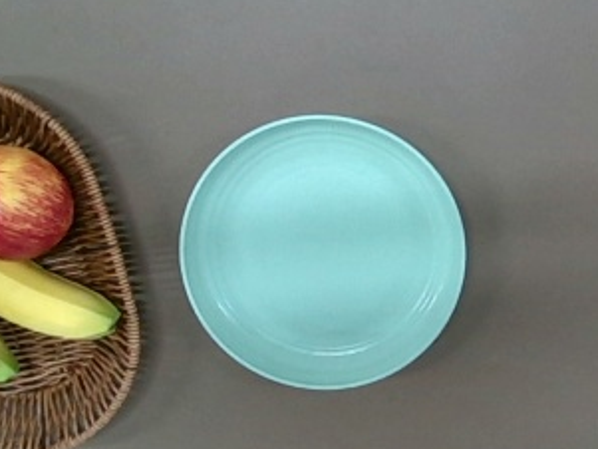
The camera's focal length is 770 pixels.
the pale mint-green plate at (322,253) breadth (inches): 7.8
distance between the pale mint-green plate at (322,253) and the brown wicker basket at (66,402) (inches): 8.7
